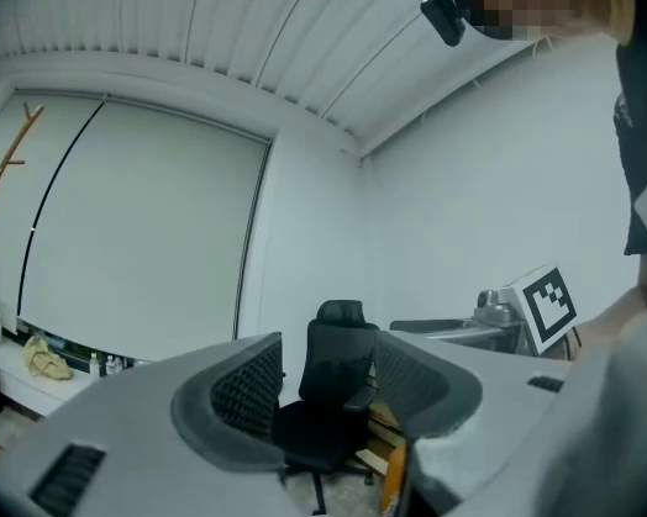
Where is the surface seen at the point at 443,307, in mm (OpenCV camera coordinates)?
(774, 332, 1076)

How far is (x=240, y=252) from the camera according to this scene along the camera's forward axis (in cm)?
129.6

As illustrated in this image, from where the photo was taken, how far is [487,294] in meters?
0.17

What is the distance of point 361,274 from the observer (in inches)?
63.39

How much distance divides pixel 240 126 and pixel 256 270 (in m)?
1.33

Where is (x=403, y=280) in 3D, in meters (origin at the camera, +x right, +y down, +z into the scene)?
(0.613, 0.178, 1.379)

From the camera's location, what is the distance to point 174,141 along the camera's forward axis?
1.10 m

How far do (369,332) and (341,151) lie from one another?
1.77 m

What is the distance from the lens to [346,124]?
5.521 feet

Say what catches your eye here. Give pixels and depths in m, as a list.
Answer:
- black office chair (329, 399): 0.992 m

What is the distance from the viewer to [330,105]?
1.46 m

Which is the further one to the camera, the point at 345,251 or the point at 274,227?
the point at 345,251

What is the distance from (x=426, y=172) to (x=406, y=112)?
0.60m

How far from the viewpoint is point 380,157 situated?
1777 mm

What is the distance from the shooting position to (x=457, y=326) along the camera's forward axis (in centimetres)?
20.0

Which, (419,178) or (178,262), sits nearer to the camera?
(178,262)

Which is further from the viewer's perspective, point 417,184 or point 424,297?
point 417,184

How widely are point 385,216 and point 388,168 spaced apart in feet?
1.71
